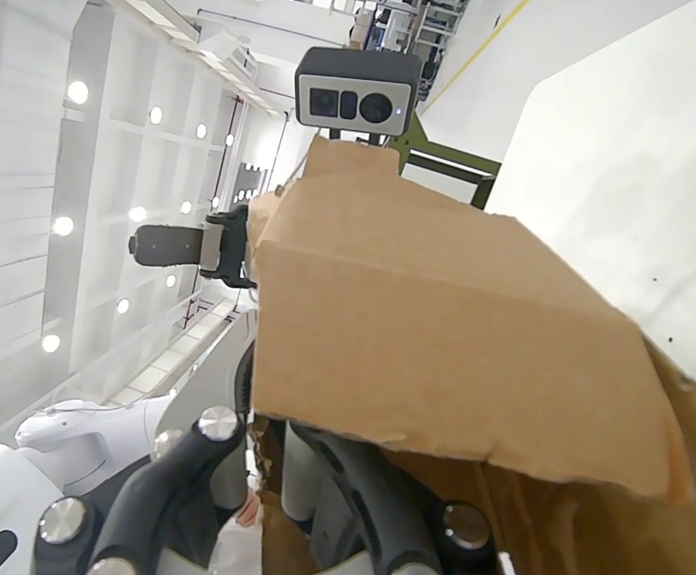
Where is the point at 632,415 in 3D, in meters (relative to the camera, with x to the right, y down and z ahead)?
(0.050, 0.022, 0.075)

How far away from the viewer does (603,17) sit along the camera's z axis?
58.72 inches

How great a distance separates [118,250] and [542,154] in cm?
460.1

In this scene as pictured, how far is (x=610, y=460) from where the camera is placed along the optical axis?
0.232 feet

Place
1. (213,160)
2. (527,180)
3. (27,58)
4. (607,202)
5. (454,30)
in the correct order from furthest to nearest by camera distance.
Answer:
(213,160) > (454,30) > (27,58) > (527,180) > (607,202)

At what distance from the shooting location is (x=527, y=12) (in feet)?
7.292

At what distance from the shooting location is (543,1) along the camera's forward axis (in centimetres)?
205.9

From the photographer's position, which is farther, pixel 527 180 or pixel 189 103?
pixel 189 103

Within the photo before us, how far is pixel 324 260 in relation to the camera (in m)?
0.082

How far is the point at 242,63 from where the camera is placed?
4.399 meters

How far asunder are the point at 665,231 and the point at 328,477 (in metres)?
0.317

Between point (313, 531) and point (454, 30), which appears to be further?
point (454, 30)

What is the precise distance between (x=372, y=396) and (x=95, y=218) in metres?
4.545

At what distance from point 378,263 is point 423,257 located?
0.012 m

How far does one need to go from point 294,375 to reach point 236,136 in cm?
584.6

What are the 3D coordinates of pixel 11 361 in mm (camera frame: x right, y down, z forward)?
(-3201, 687, 3479)

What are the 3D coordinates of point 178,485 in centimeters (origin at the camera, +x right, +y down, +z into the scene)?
(-2.9, 3.5, 6.8)

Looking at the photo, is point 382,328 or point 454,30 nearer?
point 382,328

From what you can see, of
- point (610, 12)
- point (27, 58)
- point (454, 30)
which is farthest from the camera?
point (454, 30)

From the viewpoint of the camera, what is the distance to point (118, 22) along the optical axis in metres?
3.352

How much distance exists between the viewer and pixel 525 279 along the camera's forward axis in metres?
0.090

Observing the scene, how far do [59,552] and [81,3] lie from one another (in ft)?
14.395

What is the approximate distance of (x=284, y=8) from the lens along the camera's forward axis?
3.780 meters
